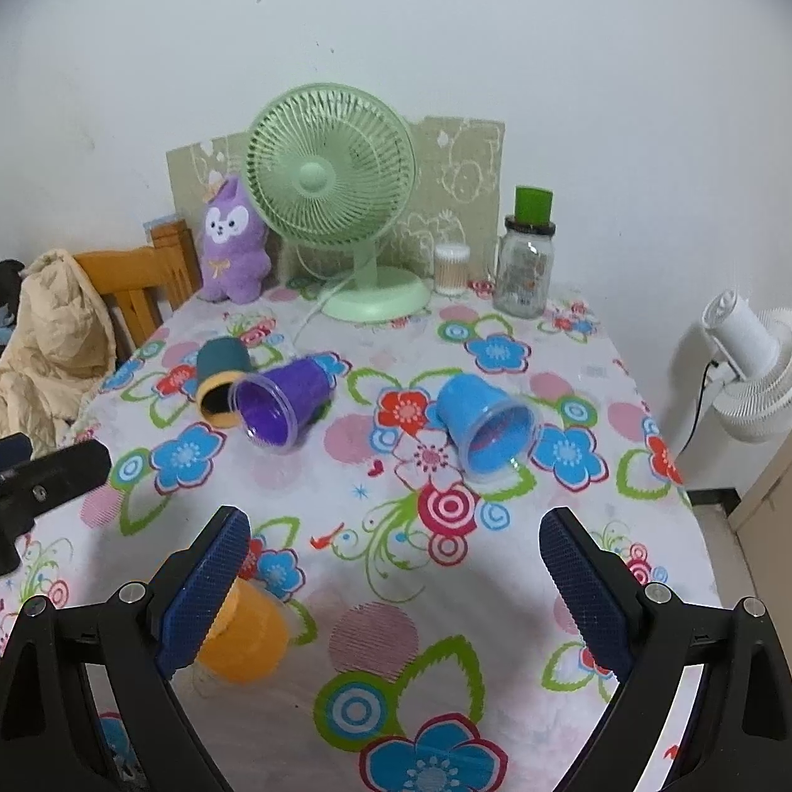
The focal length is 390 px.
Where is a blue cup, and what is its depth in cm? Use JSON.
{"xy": [492, 432], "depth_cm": 34.9}
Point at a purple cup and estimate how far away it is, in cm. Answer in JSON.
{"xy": [290, 396], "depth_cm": 32.3}
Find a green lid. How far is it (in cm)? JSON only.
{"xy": [534, 203], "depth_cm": 43.8}
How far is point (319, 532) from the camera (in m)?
0.286
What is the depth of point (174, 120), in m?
0.476
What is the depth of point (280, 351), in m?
0.485
